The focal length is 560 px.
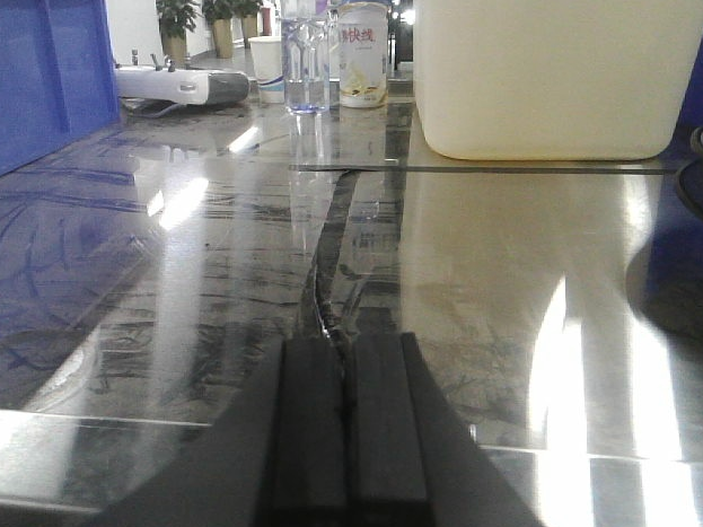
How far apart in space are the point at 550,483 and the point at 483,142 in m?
0.360

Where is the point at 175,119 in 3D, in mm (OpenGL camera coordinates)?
(-222, 182, -691)

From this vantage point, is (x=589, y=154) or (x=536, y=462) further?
(x=589, y=154)

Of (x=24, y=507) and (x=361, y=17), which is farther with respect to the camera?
(x=361, y=17)

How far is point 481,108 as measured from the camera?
487 millimetres

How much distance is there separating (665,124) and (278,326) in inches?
15.82

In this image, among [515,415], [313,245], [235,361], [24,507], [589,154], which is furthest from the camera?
[589,154]

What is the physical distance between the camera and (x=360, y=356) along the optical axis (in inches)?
3.96

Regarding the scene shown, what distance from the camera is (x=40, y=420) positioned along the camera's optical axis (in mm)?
225

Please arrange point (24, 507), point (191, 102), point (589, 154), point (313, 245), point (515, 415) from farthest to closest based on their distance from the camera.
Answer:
point (191, 102), point (589, 154), point (313, 245), point (515, 415), point (24, 507)

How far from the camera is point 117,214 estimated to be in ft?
1.354

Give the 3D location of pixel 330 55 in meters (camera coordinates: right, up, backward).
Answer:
(-0.028, 0.275, -0.724)

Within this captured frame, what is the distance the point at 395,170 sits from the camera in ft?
1.629

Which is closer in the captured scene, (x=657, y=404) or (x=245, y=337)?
(x=657, y=404)

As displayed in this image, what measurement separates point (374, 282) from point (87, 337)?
152 millimetres

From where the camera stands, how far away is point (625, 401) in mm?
234

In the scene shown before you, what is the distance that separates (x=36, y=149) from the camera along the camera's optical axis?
0.534 m

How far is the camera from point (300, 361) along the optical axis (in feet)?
0.343

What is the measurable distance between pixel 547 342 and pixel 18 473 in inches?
8.89

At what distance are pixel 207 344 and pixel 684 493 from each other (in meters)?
0.199

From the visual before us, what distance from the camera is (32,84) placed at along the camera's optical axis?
52.0 centimetres

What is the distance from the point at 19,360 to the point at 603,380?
262 mm

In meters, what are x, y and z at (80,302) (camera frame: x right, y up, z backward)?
(-0.147, -0.021, -0.303)
